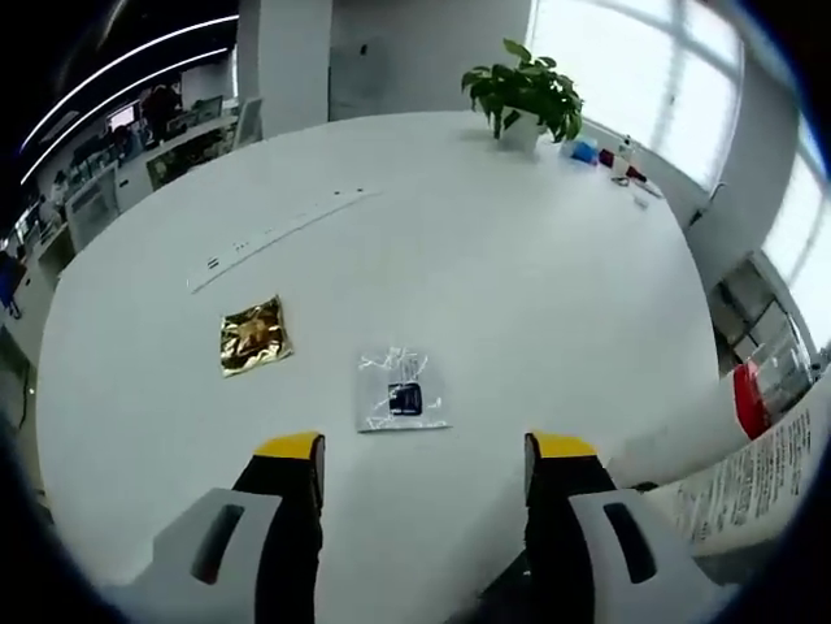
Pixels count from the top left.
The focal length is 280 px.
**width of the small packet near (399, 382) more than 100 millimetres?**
No.

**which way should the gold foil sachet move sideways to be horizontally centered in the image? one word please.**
Right.

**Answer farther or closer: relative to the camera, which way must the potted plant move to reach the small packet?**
Closer.

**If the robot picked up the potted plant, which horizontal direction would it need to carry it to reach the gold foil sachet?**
Left.

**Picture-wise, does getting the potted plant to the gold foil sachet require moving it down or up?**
Down.

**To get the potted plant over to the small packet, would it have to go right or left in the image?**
Left.

